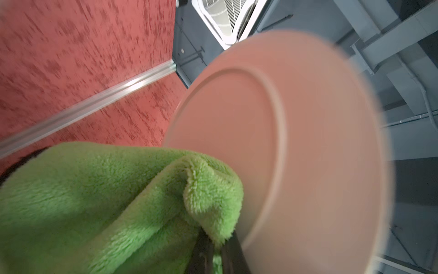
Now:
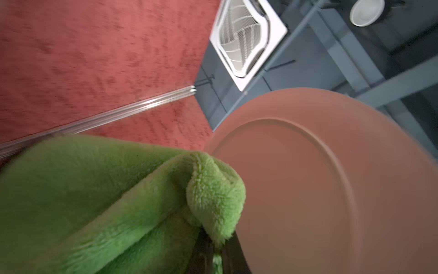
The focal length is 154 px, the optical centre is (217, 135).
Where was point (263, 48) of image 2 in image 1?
[254, 5]
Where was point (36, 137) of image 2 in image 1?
out of view
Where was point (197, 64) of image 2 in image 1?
[169, 31]
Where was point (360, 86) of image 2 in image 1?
[369, 34]
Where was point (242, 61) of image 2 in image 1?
[231, 25]
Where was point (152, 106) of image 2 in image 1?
[125, 92]
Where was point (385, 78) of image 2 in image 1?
[401, 19]
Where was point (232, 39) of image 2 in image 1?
[216, 0]
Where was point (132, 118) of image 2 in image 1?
[104, 110]
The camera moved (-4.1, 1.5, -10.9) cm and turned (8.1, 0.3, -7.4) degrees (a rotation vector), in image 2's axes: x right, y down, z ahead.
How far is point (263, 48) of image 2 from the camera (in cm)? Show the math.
Same point in image 1: (254, 5)
Lens distortion: small, but non-square pixels can throw off triangulation
Depth by eye ≈ 170.1 cm
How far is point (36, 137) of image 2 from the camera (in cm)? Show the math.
Same point in image 1: out of view, so can't triangulate
Depth by eye ≈ 57.2 cm
